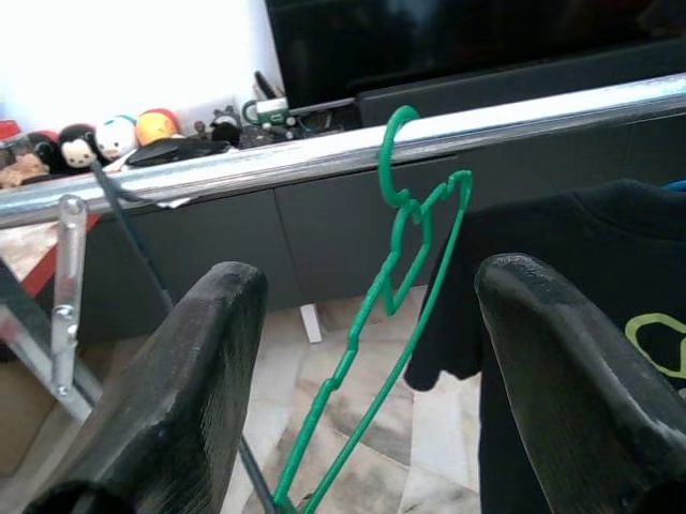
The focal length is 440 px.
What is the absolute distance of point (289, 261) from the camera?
99.0cm

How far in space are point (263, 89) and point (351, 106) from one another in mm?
239

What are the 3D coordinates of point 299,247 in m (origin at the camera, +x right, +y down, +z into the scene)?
(-0.108, -0.020, 0.970)

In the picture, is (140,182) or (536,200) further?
(536,200)

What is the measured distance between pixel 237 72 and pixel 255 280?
1.161 meters

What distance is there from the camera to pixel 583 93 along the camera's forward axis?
24.3cm

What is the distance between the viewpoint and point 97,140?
1.110 meters

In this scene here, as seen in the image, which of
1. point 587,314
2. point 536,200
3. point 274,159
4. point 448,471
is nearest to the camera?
point 587,314

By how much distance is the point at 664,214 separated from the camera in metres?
0.285

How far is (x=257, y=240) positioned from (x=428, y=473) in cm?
61.8

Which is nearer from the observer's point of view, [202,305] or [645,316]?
[202,305]

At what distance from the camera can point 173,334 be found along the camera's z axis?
68 mm

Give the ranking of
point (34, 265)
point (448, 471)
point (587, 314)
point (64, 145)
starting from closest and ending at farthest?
1. point (587, 314)
2. point (34, 265)
3. point (448, 471)
4. point (64, 145)

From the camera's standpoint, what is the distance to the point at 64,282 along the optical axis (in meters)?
0.289

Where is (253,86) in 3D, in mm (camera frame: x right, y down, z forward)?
(-248, -447, 1143)

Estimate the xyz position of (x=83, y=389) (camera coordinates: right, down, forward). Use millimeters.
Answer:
(-212, 106, 347)

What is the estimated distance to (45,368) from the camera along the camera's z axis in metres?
0.322

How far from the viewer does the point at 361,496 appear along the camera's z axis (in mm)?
913

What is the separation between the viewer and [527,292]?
82 millimetres

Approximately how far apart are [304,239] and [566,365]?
90.3 cm

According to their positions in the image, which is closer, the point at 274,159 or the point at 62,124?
the point at 274,159

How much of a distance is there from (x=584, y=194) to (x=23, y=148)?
1251 millimetres

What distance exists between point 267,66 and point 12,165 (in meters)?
0.672
